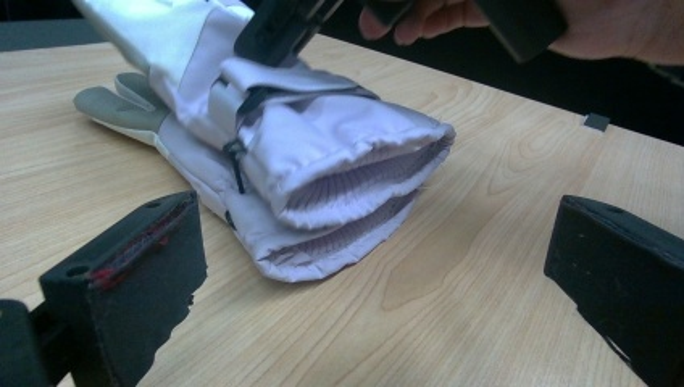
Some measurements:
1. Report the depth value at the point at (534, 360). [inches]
Around 5.6 in
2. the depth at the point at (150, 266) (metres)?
Around 0.065 m
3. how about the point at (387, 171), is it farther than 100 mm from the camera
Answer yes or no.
Yes
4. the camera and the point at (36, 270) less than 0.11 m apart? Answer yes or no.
No
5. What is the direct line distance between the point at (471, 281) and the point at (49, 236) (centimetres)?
Around 20.8 cm
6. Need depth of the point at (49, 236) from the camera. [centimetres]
Around 16.8 cm
